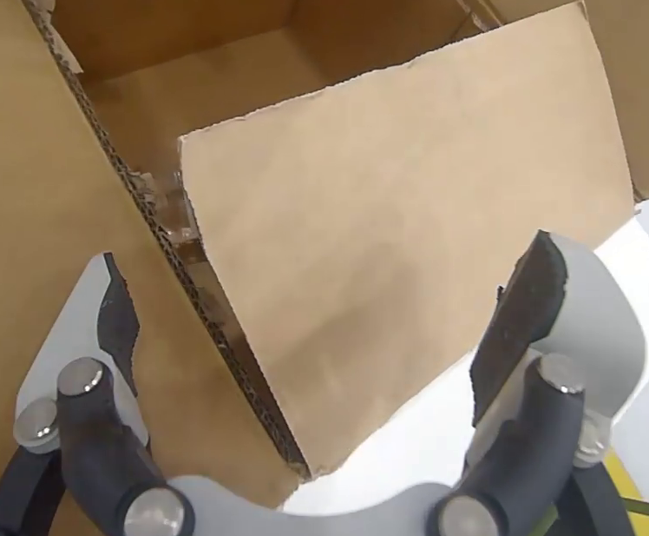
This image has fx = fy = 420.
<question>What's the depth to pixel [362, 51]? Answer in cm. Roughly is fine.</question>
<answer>36 cm.</answer>
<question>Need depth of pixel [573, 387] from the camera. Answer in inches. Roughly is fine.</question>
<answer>3 in.</answer>
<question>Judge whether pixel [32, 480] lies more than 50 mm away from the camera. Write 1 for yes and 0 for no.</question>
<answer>1</answer>
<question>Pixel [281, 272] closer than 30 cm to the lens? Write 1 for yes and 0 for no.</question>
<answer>1</answer>
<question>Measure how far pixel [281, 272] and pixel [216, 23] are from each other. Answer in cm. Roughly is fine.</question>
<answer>31 cm.</answer>
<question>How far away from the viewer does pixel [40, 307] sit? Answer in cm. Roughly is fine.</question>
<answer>11 cm.</answer>
